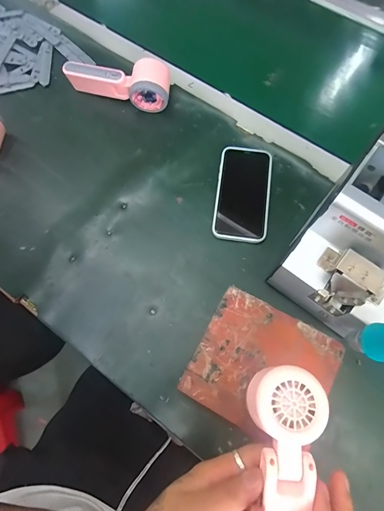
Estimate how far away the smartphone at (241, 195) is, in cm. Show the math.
Edges: (248, 148), (236, 241)
True size across the line of sight ≈ 13.6 cm
Size in pixels = √((248 - 236)² + (241 - 148)²) = 94 px
Focal length ≈ 310 px
Distance = focal length × true size / size in pixels = 310 × 13.6 / 94 = 44.9 cm
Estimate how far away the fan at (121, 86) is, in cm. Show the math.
Edges: (63, 64), (169, 90)
True size across the line of sight ≈ 17.4 cm
Size in pixels = √((169 - 63)² + (90 - 64)²) = 109 px
Distance = focal length × true size / size in pixels = 310 × 17.4 / 109 = 49.5 cm
